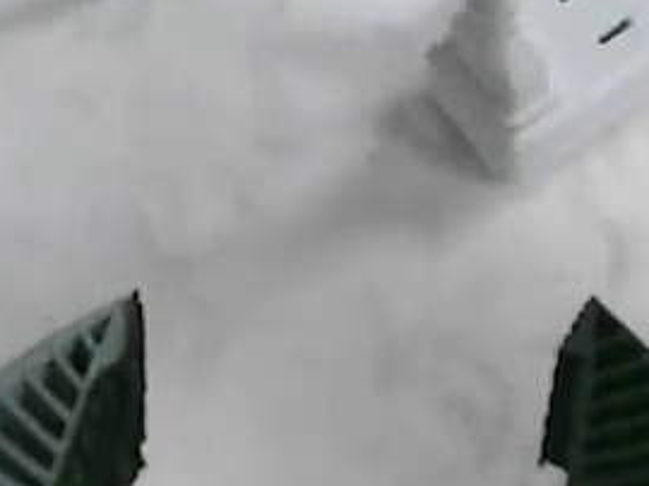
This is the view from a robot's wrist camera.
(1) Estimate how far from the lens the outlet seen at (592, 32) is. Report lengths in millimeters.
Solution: I'd say 207 millimeters.
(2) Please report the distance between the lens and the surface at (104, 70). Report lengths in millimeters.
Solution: Approximately 230 millimeters.
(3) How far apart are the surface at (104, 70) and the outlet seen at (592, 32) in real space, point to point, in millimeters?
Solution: My estimate is 100 millimeters.
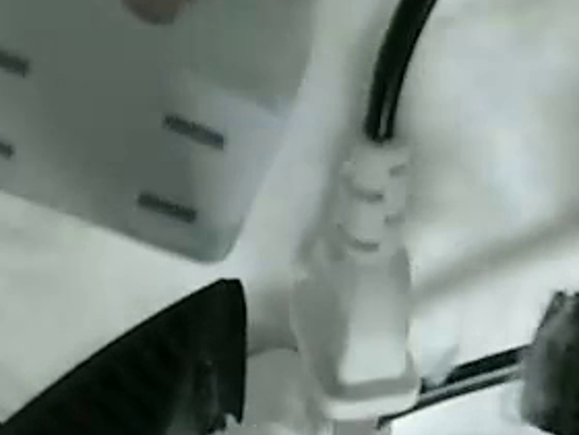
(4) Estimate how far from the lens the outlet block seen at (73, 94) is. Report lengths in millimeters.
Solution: I'd say 99 millimeters.
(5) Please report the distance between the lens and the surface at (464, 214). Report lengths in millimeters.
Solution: Approximately 126 millimeters.
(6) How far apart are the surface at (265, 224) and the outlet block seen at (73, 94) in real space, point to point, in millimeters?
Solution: My estimate is 42 millimeters.
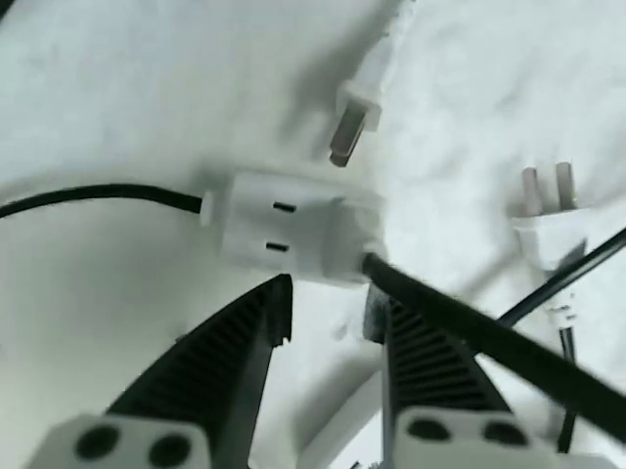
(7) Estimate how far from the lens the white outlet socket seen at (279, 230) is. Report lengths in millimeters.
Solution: I'd say 135 millimeters.
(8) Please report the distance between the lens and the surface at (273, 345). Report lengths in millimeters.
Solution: Approximately 124 millimeters.
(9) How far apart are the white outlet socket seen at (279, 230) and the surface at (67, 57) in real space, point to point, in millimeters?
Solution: My estimate is 82 millimeters.
